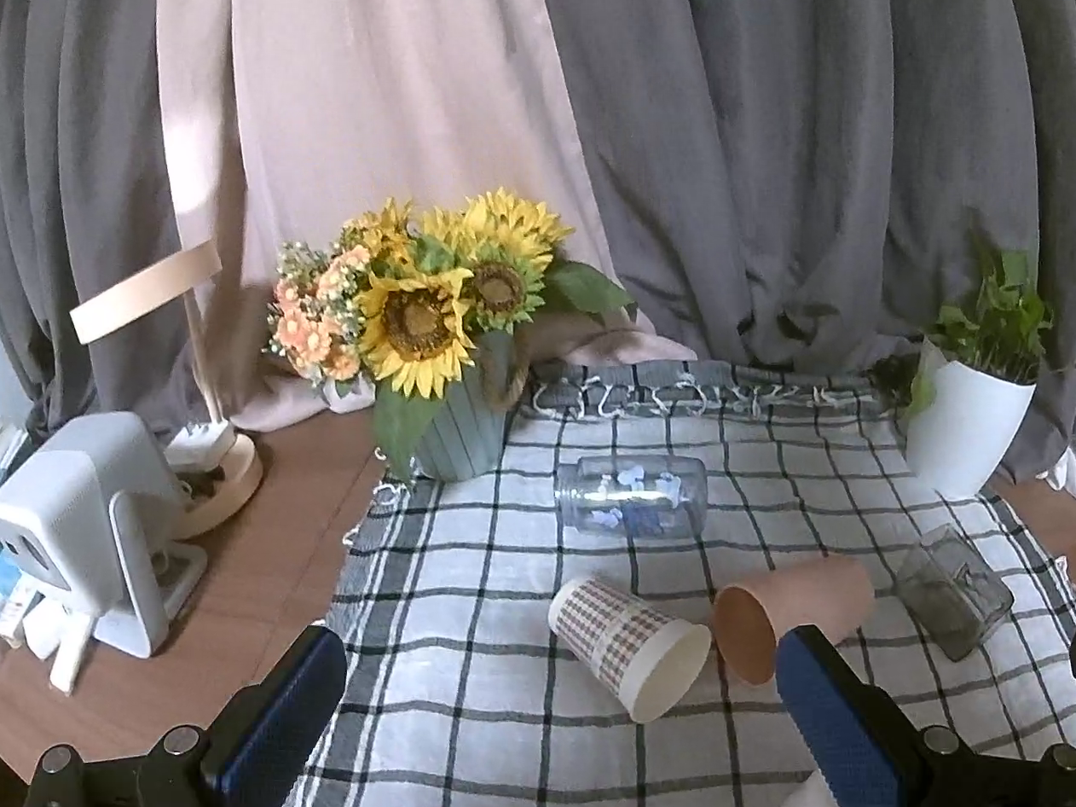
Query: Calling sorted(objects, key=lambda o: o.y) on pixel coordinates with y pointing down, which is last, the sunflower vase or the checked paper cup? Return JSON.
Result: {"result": "the checked paper cup"}
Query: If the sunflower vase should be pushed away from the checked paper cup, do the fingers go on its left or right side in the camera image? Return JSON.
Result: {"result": "right"}
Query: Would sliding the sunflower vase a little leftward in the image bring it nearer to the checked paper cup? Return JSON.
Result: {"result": "no"}
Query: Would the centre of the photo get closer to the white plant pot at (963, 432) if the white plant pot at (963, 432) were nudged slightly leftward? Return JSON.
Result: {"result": "yes"}
